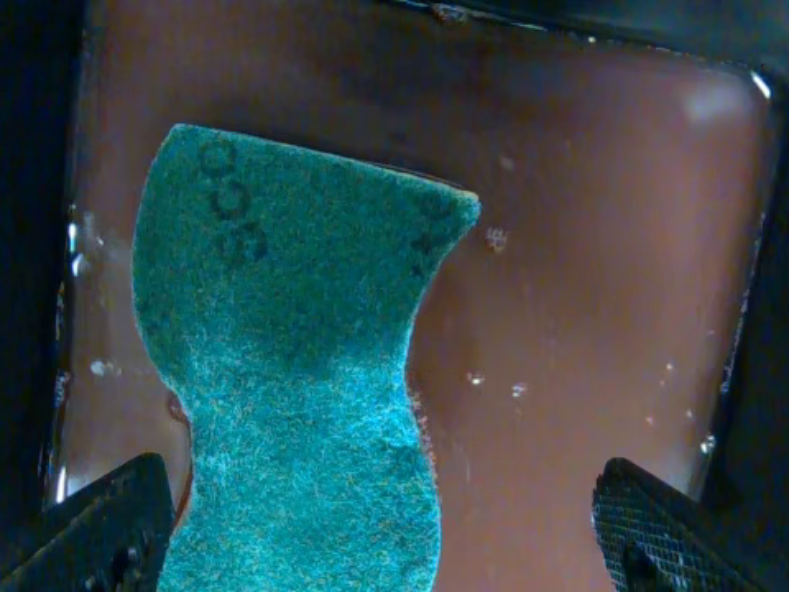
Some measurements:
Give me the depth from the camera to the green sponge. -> 10.7 centimetres
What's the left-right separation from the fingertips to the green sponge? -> left by 1.7 centimetres
